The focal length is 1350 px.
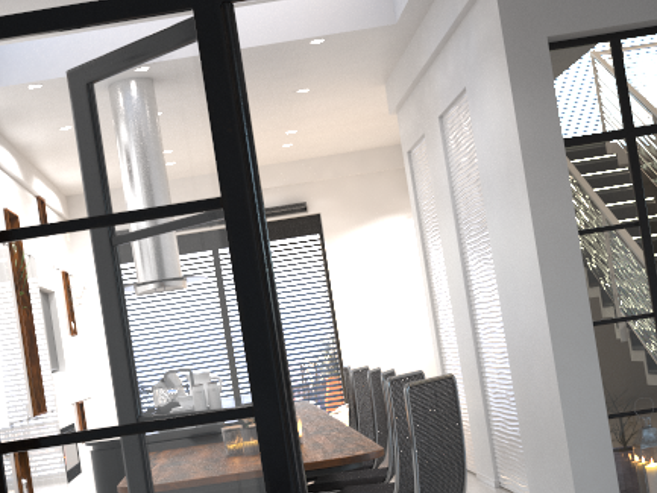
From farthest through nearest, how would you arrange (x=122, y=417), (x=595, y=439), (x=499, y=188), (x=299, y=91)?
(x=299, y=91)
(x=499, y=188)
(x=595, y=439)
(x=122, y=417)

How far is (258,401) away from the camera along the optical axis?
10.6ft

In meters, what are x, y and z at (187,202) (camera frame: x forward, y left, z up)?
(3.27, 0.34, 0.11)

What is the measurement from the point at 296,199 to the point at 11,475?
1278cm

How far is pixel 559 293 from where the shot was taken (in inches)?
298

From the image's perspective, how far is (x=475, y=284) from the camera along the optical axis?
9.61m

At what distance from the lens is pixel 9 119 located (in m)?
3.26

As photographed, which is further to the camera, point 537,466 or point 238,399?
point 537,466

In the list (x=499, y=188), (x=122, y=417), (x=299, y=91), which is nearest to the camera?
(x=122, y=417)

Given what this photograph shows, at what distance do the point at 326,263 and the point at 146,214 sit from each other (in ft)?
41.9

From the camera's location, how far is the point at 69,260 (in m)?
3.25

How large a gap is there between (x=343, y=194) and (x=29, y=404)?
12.8 metres

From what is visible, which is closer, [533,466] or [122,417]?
[122,417]

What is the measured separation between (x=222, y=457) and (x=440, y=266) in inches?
307

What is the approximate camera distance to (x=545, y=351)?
303 inches

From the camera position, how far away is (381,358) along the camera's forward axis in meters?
15.9

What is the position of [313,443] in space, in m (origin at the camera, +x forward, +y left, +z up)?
(5.96, 0.07, -0.87)

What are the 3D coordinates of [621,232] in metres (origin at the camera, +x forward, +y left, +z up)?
(7.81, -1.62, 0.07)

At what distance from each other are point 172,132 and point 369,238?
12696 millimetres

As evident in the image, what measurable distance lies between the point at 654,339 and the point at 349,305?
8249mm

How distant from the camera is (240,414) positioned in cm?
324

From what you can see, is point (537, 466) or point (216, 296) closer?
point (216, 296)

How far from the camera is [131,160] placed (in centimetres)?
327
